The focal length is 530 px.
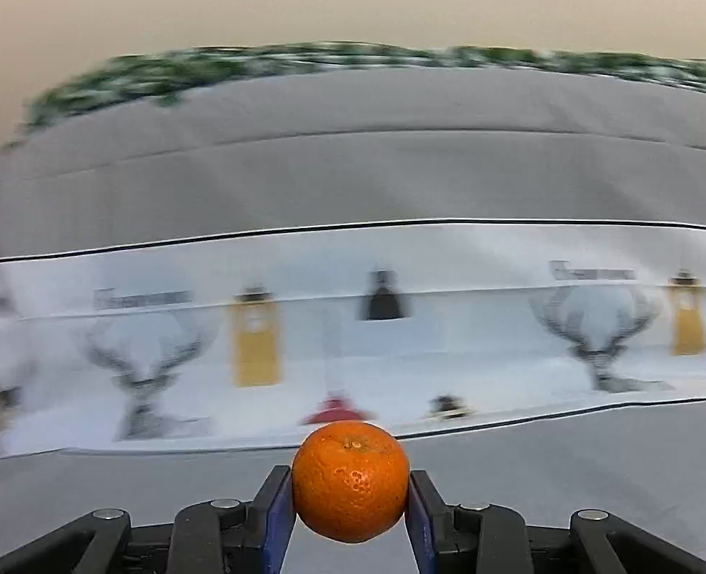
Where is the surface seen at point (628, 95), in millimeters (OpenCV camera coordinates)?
(405, -298, 688)

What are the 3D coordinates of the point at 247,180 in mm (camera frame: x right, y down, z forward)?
(-138, -143, 692)

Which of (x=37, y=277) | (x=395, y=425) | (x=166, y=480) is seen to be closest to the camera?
(x=166, y=480)

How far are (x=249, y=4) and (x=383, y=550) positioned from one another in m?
0.827

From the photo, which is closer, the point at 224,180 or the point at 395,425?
the point at 395,425

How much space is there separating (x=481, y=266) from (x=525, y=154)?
0.549ft

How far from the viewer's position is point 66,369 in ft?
2.139

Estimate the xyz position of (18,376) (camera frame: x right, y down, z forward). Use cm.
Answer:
(-46.1, 10.9, 62.5)

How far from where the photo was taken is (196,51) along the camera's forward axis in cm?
79.1

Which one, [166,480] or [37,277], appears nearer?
[166,480]

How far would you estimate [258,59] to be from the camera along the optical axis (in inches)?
29.99

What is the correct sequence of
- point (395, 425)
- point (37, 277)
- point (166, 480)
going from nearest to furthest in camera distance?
point (166, 480) → point (395, 425) → point (37, 277)

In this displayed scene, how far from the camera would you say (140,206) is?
2.279ft

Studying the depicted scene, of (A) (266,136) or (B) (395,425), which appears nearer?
(B) (395,425)

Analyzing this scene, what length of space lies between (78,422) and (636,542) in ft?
2.297

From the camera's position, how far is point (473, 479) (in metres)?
0.496

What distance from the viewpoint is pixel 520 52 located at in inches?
31.69

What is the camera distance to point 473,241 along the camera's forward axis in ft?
2.243

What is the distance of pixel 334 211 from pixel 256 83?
224 millimetres

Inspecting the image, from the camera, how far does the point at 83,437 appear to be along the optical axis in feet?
1.976

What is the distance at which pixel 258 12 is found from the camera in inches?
31.71

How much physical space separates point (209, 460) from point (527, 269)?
1.522 ft

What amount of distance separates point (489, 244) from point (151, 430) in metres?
0.494
